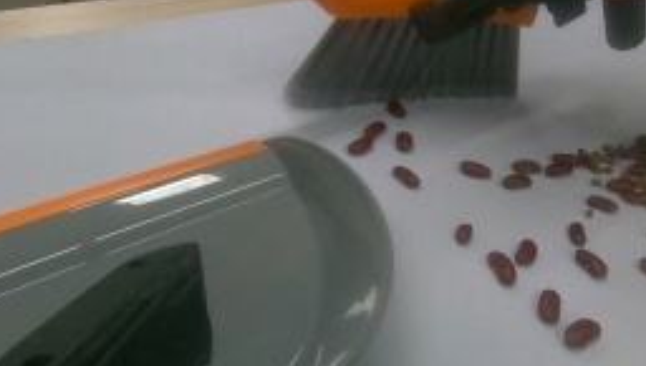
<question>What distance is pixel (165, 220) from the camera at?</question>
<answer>~22.7 centimeters.</answer>
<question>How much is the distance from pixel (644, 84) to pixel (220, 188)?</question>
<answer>~31.1 centimeters.</answer>
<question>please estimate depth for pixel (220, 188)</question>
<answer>~24.6 centimeters.</answer>
